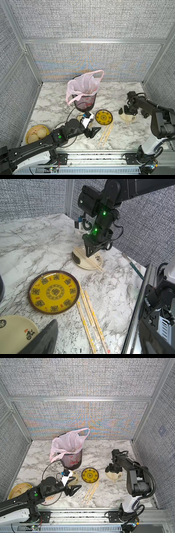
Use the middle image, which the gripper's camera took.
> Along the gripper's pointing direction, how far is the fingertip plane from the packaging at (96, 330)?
Approx. 111 millimetres.
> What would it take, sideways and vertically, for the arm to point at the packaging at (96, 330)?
2 millimetres left and 185 millimetres down to line up with the packaging at (96, 330).
